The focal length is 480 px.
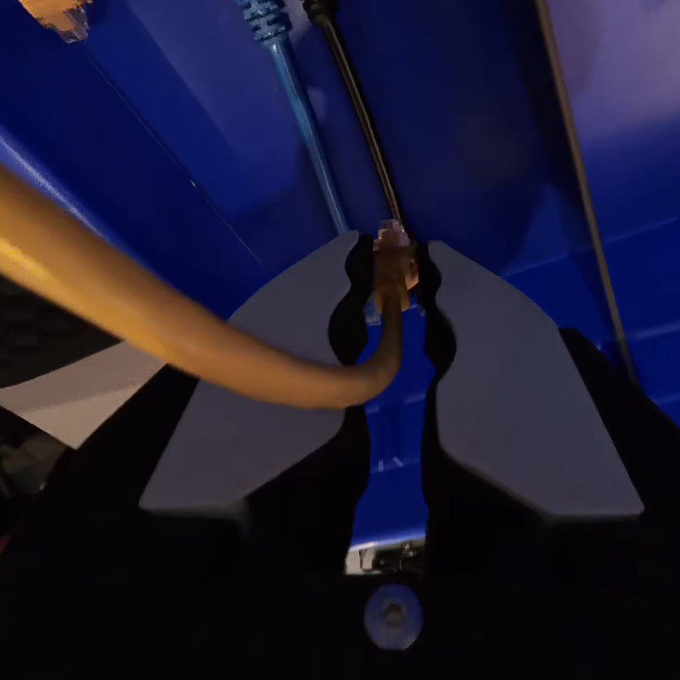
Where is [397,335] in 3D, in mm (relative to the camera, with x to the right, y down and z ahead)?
(13, -1, 100)

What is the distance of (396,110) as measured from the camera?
162mm

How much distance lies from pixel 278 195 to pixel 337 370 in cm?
13.7

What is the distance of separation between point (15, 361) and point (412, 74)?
9.23 inches

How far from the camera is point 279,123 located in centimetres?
17.1

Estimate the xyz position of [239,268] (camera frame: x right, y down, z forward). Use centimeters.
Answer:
(-4.1, -3.2, 20.9)

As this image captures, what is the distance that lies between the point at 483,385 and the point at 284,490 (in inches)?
1.40

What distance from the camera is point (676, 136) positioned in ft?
0.515

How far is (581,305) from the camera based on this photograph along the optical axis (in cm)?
18.2

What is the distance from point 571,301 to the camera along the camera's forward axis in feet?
0.611

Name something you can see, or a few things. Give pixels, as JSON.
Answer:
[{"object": "yellow ethernet cord", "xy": [391, 267]}]

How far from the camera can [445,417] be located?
7.5 cm

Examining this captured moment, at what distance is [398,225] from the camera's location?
0.138 meters

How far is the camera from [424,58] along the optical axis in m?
0.149
